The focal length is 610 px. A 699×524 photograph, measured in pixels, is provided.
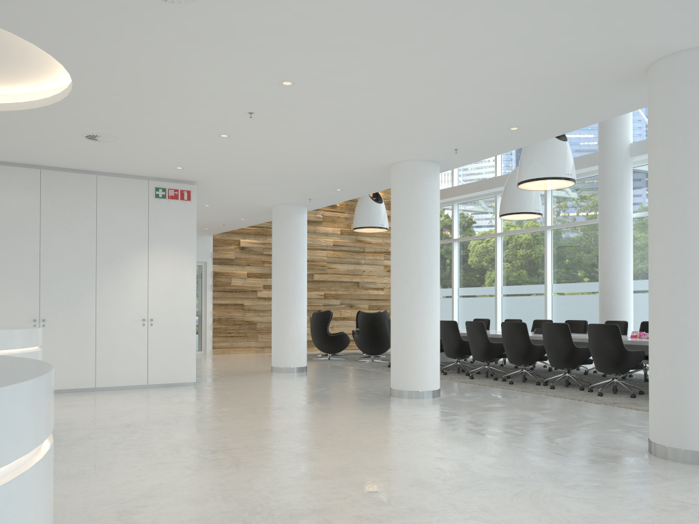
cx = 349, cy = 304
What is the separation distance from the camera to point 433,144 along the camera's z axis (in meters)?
7.13

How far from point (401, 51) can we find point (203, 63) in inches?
61.5

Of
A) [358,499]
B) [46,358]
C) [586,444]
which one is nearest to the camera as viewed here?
[358,499]

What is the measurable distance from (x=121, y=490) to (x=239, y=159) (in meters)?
5.07

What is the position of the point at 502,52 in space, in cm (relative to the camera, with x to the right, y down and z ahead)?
(117, -191, 460)

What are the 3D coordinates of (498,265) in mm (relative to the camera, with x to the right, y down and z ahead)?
(3936, -1026, 15974)

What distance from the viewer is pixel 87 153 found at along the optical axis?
7584 millimetres

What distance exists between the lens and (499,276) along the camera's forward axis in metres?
16.0

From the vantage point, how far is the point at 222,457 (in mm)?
4679

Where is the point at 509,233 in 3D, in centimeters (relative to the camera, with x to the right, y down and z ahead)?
(413, -183, 1561)

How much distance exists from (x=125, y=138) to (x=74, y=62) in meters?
2.13

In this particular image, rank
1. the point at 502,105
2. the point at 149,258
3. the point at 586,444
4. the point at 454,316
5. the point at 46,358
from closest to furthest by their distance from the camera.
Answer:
the point at 586,444
the point at 502,105
the point at 46,358
the point at 149,258
the point at 454,316

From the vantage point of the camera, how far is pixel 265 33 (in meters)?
4.28

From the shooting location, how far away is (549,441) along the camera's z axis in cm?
526

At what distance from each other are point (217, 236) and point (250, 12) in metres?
12.1

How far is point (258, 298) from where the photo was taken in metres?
16.3

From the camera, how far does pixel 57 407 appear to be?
7069 millimetres

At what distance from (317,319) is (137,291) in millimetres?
5503

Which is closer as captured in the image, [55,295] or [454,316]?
[55,295]

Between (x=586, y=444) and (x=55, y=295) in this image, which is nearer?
(x=586, y=444)

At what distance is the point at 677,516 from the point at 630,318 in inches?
388

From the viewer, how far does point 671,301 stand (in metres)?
4.60
